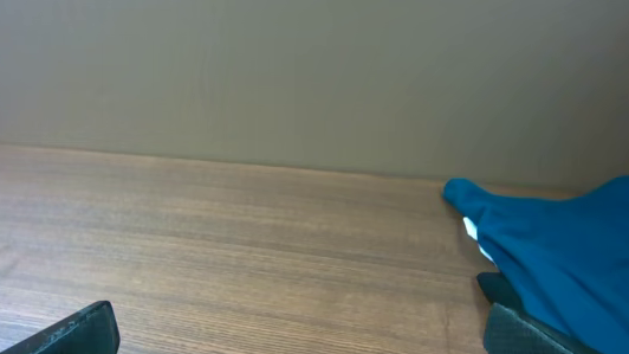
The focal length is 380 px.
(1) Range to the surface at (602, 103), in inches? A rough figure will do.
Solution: 20 inches
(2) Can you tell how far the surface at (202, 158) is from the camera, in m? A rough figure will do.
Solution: 0.65 meters
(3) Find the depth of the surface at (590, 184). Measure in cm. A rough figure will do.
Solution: 56 centimeters
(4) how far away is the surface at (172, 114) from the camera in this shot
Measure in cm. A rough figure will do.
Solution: 62 centimeters
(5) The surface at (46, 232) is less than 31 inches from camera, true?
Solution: Yes
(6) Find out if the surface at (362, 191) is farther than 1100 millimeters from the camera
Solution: No
